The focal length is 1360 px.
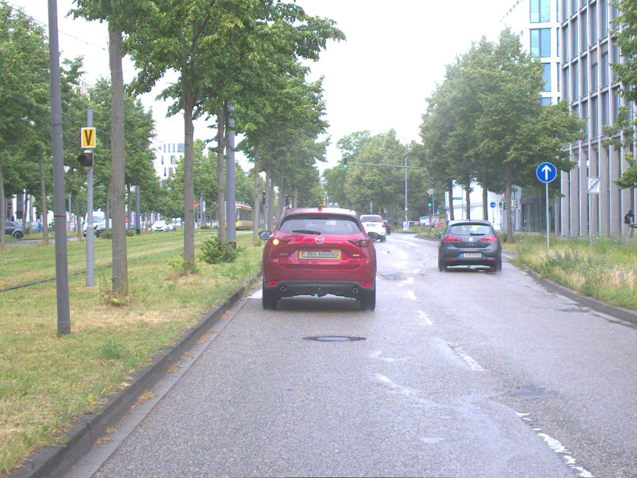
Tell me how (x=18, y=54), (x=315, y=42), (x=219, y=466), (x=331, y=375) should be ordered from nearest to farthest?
(x=219, y=466)
(x=331, y=375)
(x=315, y=42)
(x=18, y=54)

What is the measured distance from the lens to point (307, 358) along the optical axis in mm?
14780

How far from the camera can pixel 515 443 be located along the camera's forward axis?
9.28 meters

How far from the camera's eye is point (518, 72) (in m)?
67.9

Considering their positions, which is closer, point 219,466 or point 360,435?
point 219,466

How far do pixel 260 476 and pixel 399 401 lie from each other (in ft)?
11.3

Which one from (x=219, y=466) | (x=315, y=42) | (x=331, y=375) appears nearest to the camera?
(x=219, y=466)

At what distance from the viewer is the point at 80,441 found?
8543mm

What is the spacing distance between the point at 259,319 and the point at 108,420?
11274 mm

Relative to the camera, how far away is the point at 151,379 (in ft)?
39.1

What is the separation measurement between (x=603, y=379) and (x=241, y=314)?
884 centimetres

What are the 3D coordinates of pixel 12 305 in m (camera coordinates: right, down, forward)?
(-4.86, 1.05, 21.76)

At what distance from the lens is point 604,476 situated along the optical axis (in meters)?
8.13

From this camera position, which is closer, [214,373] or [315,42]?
[214,373]

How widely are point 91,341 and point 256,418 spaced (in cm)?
478

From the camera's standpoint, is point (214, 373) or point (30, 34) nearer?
point (214, 373)

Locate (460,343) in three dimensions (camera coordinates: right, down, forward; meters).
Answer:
(1.74, 1.27, 16.61)

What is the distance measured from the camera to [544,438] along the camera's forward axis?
948 cm

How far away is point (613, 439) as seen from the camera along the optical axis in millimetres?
9445

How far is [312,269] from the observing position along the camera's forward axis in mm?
20902

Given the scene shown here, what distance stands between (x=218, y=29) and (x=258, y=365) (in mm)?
16261

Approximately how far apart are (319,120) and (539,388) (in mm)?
46692

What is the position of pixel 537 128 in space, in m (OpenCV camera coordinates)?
(10.68, -5.35, 66.29)
